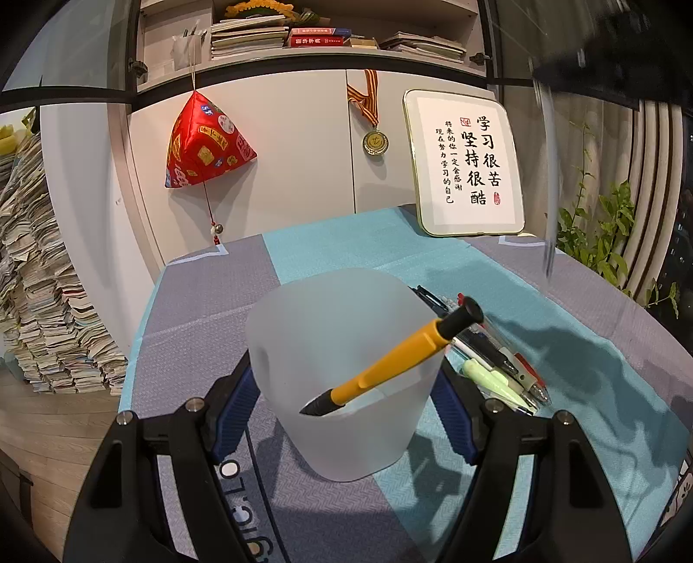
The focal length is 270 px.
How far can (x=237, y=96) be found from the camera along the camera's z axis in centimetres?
42.4

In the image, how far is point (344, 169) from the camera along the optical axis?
0.602 metres

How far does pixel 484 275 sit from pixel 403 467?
23.0 centimetres

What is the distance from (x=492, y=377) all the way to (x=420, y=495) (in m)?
0.091

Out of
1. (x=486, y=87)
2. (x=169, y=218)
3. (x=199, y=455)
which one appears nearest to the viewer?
(x=199, y=455)

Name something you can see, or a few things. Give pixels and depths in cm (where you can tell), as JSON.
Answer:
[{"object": "medal", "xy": [375, 142], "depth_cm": 57.6}, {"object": "frosted white cup", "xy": [341, 372]}, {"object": "leafy plant", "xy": [607, 234]}, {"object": "red pyramid ornament", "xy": [203, 144], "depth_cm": 34.6}, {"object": "framed calligraphy board", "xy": [466, 166], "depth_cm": 34.5}, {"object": "clear pen", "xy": [554, 186]}]

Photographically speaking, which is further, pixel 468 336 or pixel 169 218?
pixel 169 218

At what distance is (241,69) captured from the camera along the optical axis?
16.10 inches

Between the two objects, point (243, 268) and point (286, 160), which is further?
point (286, 160)

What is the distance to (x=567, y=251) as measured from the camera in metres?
0.438

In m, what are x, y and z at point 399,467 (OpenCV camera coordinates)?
(0.029, 0.104, 0.122)

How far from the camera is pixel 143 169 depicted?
1.382 feet

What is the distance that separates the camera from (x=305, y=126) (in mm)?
516

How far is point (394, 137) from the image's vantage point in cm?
59.7

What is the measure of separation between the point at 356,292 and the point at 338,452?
6.9 cm

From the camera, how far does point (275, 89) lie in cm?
44.8

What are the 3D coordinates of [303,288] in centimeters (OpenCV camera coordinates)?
(-1.9, 0.3, 11.4)

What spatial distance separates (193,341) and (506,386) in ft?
0.845
